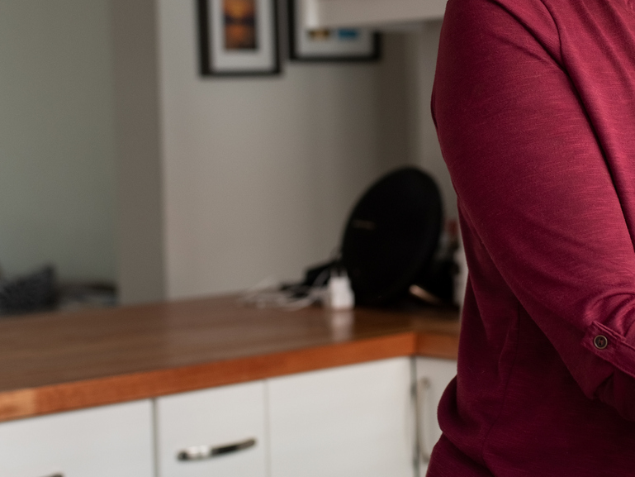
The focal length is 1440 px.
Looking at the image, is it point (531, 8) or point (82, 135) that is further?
point (82, 135)

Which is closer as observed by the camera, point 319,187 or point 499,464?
point 499,464

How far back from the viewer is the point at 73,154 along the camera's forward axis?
19.0ft

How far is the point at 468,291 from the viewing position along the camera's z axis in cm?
127

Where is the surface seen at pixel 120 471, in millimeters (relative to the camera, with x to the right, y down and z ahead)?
(-288, 345, 2244)

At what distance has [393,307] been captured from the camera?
2.86 m

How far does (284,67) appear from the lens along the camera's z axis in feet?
14.7

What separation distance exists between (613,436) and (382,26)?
6.48 ft

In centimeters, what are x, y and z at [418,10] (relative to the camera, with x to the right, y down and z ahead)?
(20, -47, 293)

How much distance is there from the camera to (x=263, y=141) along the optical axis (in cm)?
445

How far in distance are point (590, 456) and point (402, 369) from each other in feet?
4.50

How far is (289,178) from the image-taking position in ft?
14.8

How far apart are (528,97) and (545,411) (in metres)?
0.28

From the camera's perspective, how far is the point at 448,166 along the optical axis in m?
1.14

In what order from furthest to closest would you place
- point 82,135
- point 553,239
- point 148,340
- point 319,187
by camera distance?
point 82,135 → point 319,187 → point 148,340 → point 553,239

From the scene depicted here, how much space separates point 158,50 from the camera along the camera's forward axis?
4.23 meters

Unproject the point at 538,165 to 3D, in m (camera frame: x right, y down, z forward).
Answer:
(0.17, -0.05, 1.08)

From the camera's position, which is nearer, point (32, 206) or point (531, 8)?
point (531, 8)

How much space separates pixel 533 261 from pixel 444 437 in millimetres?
280

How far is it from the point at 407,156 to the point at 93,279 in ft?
5.28

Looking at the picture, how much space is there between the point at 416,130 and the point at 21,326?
1252mm

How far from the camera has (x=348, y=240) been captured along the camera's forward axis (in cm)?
293

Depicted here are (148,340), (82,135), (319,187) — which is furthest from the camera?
(82,135)
